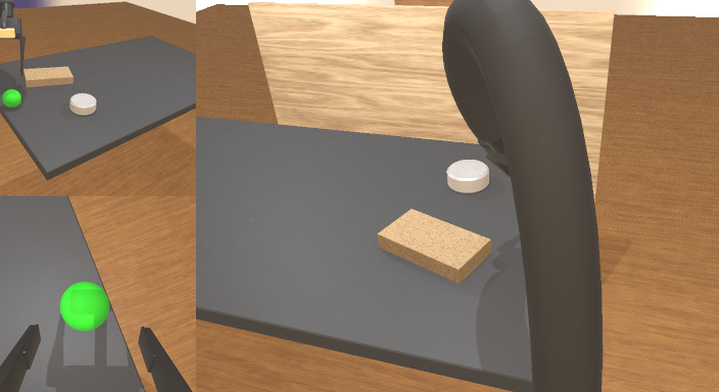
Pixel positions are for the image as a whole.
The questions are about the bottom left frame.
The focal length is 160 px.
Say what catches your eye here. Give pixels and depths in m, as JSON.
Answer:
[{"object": "ball", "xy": [84, 306], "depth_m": 0.160}]

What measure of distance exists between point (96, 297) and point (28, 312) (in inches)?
4.08

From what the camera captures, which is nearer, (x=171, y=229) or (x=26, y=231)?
(x=26, y=231)

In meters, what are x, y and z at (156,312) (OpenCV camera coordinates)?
(0.361, 0.113, 1.037)

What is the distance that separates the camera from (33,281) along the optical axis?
21.6 cm

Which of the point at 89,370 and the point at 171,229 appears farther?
the point at 171,229

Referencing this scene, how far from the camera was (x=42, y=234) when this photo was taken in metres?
0.227

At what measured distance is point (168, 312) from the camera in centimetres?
104.3

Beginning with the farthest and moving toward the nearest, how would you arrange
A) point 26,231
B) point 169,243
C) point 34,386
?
point 169,243
point 26,231
point 34,386

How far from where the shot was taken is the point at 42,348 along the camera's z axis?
204 mm

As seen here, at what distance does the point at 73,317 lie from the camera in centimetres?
16.3

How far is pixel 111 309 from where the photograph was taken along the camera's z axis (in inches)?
8.59

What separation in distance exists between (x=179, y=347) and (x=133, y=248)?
0.679 m

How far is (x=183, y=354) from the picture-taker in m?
1.010

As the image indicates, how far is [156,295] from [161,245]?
0.343 metres

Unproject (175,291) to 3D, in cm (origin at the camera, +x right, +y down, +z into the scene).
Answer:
(49.1, -1.7, 106.8)

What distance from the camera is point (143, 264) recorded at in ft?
3.545

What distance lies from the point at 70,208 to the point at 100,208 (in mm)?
998
